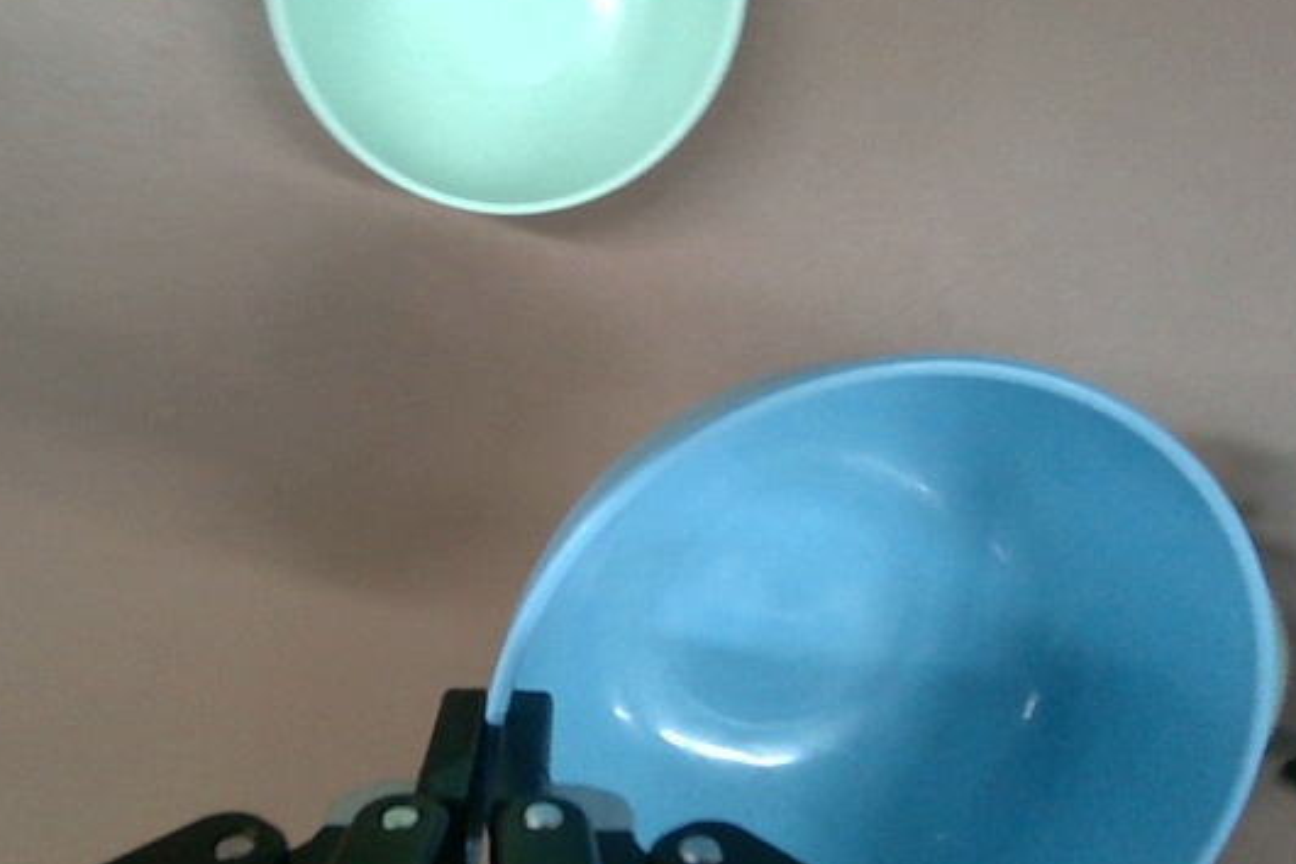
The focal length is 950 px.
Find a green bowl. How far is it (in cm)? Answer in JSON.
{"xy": [506, 8], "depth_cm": 31.3}
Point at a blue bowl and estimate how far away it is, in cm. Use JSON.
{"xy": [923, 621], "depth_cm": 20.0}
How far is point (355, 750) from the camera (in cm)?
38.0
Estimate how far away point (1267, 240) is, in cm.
34.9
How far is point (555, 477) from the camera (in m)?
0.36
